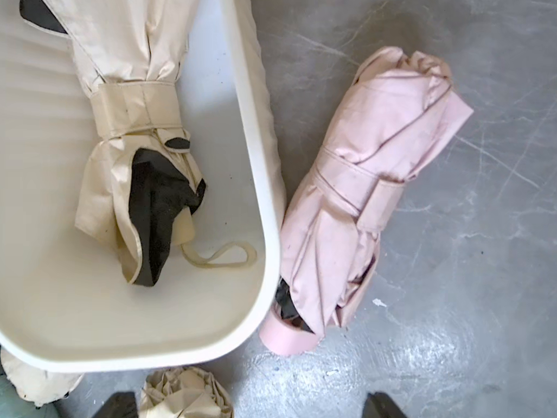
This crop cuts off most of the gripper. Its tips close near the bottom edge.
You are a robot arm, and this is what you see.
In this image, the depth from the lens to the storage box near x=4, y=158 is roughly twenty-one centimetres.
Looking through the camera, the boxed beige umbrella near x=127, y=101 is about twenty-three centimetres away.
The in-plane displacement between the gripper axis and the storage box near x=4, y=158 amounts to fourteen centimetres left and two centimetres up.
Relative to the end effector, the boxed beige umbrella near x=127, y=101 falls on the left.
